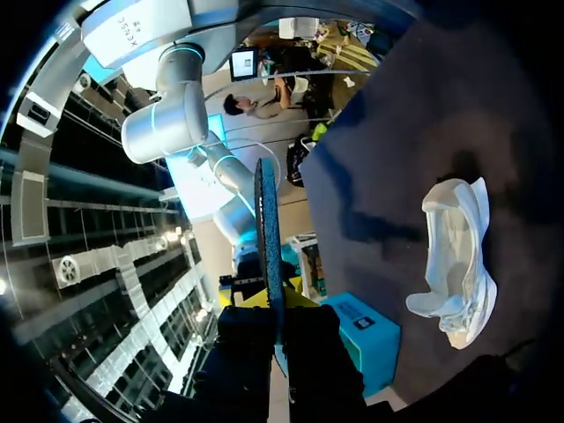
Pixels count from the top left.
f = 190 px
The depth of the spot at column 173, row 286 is 514 cm.
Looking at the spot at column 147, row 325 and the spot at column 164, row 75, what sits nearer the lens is the spot at column 164, row 75.
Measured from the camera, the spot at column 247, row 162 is 211 cm away.
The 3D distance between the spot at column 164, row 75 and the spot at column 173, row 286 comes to 647 cm.
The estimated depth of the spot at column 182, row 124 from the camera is 27 cm.
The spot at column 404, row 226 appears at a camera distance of 36 cm.
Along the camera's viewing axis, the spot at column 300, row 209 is 242 cm out.
